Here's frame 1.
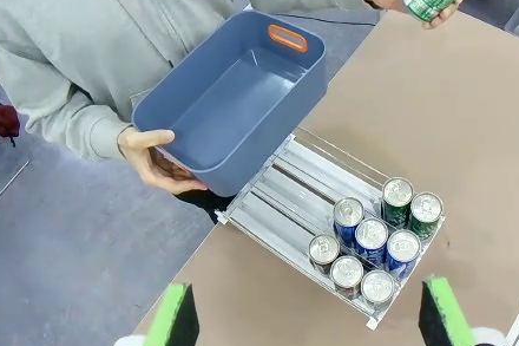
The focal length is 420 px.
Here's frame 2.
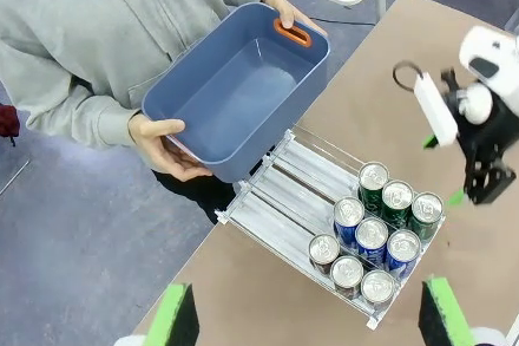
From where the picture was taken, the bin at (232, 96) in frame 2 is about 74.6 cm away.
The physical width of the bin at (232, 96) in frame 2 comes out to 27.3 cm.
